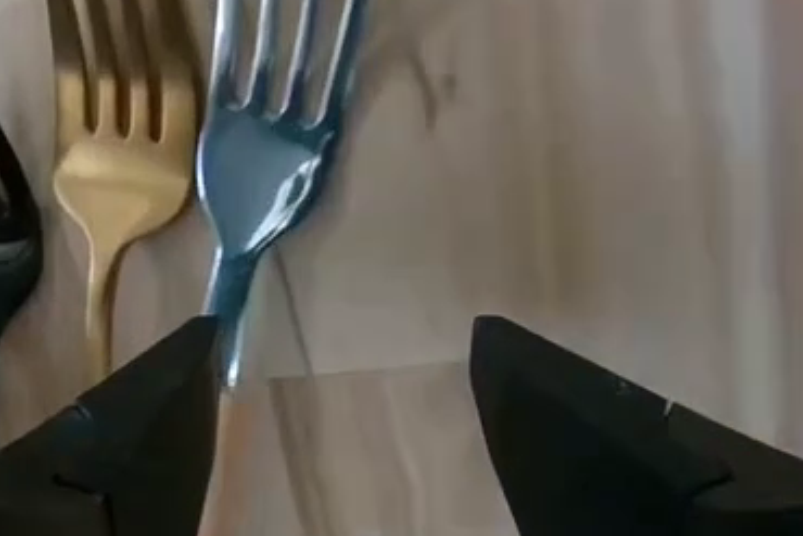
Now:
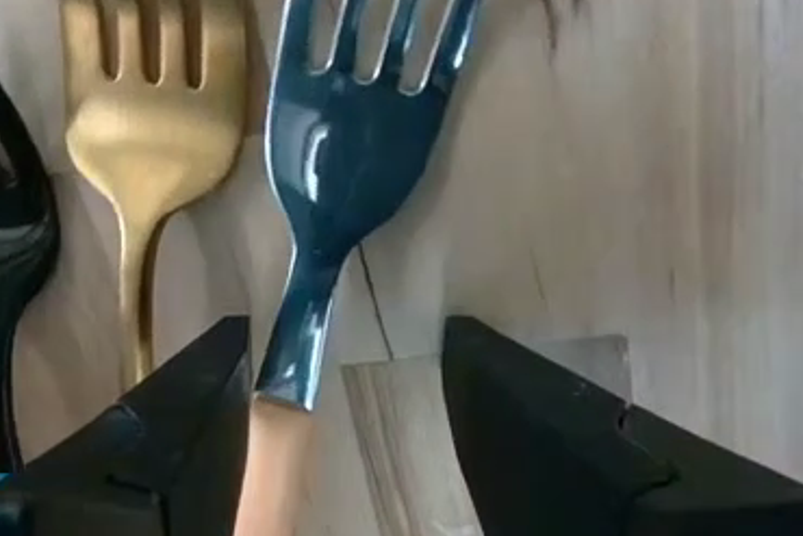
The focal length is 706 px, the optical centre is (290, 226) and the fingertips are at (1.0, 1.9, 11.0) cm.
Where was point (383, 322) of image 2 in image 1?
[303, 339]
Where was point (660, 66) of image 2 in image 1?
[511, 129]
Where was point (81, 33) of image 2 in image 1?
[70, 97]
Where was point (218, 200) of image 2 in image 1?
[173, 237]
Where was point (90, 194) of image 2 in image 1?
[68, 224]
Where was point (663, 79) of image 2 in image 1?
[514, 139]
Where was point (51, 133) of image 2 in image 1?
[41, 175]
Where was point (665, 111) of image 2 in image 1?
[517, 162]
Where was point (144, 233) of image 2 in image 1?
[109, 257]
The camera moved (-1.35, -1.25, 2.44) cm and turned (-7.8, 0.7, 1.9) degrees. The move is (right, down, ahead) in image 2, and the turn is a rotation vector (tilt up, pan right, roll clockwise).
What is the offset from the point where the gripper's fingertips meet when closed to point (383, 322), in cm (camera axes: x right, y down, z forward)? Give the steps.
Same point in image 1: (303, 339)
Lens distortion: small
Without the rotation = (303, 339) rotated by (7.8, -0.7, -1.9) degrees = (296, 242)
Disparity in x = 296 - 383 = -87 px
Pixels from centre = 296 - 290 = 6 px
Depth = (focal length * move right - pixels from centre * move ahead) / disparity = (706 * (-1.35) - 6 * 2.44) / (-87) = (-953.1 - 14.64) / (-87) = -967.74 / (-87) = 11.1 cm
Right of the camera = (x - centre x) * depth / focal length = (383 - 290) * 11.1 / 706 = 1.5 cm
Down from the camera = (y - centre y) * depth / focal length = (322 - 226) * 11.1 / 706 = 1.5 cm
From the fingertips = (right, down, depth) - fingertips = (1.5, 1.5, 11.1) - (1.0, 1.9, 11.0) = (0.5, -0.4, 0.1) cm
Would closing now pinch that exact spot? yes
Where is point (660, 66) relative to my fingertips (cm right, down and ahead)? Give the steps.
Same point in image 1: (511, 129)
Lens distortion: small
Without the rotation = (511, 129) rotated by (7.8, -0.7, -1.9) degrees = (503, 22)
Disparity in x = 503 - 660 = -157 px
Pixels from centre = 503 - 290 = 213 px
Depth = (focal length * move right - pixels from centre * move ahead) / disparity = (706 * (-1.35) - 213 * 2.44) / (-157) = (-953.1 - 519.72) / (-157) = -1472.82 / (-157) = 9.4 cm
Right of the camera = (x - centre x) * depth / focal length = (660 - 290) * 9.4 / 706 = 4.9 cm
Down from the camera = (y - centre y) * depth / focal length = (66 - 226) * 9.4 / 706 = -2.1 cm
From the fingertips = (right, down, depth) - fingertips = (4.9, -2.1, 9.4) - (1.0, 1.9, 11.0) = (3.9, -4.0, -1.6) cm
Would closing now pinch that exact spot? no
